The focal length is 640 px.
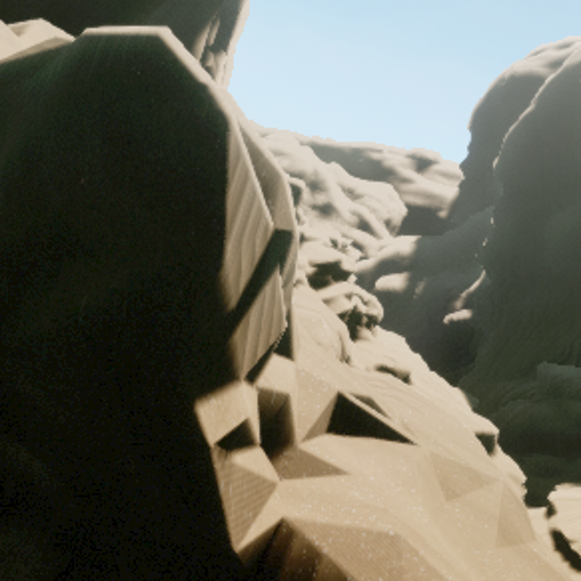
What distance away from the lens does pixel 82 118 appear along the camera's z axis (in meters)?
2.46

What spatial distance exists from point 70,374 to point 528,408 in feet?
101

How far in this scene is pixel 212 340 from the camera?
2696 millimetres

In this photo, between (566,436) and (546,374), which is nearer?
(566,436)

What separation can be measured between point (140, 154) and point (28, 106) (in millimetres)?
979

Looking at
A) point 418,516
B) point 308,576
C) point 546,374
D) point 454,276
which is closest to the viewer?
point 308,576

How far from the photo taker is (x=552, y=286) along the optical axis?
47891 mm

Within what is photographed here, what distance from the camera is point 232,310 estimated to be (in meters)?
2.71

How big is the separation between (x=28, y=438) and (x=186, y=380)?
148 centimetres

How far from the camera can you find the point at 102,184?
245 cm

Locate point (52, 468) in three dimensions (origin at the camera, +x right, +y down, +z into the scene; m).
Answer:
(-1.29, 0.92, 3.63)

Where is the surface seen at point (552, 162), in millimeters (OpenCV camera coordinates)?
(21011, -10544, 51070)

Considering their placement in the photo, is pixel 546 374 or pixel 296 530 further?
pixel 546 374

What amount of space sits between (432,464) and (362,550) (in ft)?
5.90

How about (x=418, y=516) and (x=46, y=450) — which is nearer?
(x=46, y=450)

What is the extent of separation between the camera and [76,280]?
8.34ft

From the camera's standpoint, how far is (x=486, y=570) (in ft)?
15.0

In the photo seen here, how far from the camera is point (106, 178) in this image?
243 centimetres

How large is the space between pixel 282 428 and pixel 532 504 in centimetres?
2261

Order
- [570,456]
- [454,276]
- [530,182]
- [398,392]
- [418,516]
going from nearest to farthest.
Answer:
1. [418,516]
2. [398,392]
3. [570,456]
4. [530,182]
5. [454,276]

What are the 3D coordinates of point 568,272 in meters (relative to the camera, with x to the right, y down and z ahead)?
(19.97, -1.66, 47.29)

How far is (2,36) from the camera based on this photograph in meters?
4.68

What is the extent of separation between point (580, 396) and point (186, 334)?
105ft
